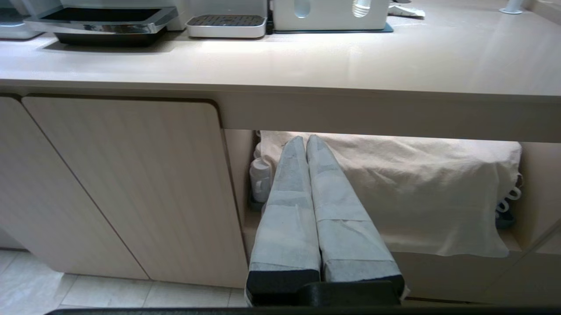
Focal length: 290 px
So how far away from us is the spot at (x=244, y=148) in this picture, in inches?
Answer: about 30.4 in
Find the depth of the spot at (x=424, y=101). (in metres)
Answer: about 0.489 m
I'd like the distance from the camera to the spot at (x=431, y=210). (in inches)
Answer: about 31.3 in
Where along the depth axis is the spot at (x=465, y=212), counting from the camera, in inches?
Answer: about 30.6 in
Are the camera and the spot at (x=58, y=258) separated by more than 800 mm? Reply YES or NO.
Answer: YES
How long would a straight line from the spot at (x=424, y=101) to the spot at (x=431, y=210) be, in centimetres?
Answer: about 42.8 cm
